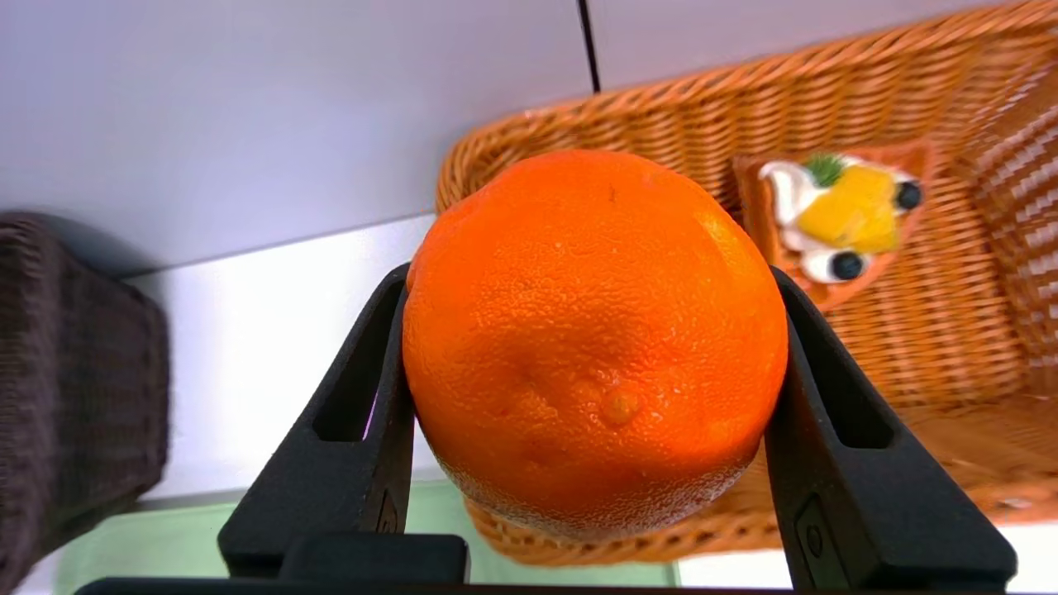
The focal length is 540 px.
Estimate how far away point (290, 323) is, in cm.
36.1
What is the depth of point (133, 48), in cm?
19.5
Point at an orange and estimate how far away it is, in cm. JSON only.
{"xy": [597, 312], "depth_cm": 7.6}
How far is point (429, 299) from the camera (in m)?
0.086
